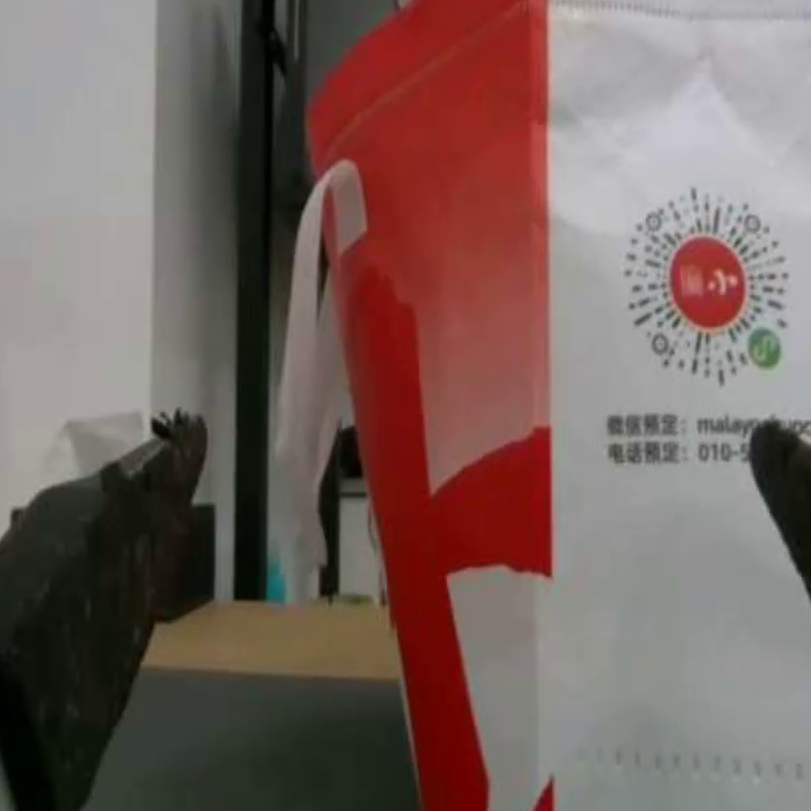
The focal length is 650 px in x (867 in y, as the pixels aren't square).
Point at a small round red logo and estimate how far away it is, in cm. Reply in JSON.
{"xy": [709, 277], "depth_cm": 18.5}
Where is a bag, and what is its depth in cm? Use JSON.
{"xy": [602, 230], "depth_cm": 19.1}
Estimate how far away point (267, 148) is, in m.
0.983
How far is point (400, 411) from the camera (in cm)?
23.1
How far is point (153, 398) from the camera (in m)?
0.879
